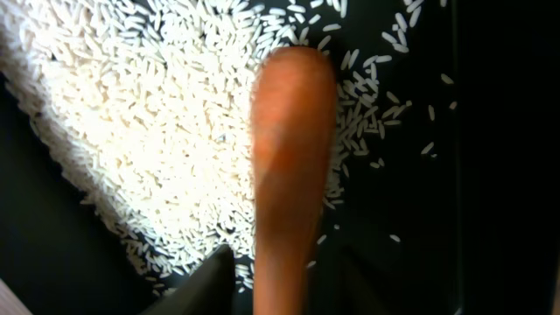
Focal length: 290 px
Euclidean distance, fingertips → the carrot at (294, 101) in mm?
53
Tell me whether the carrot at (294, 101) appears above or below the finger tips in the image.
above
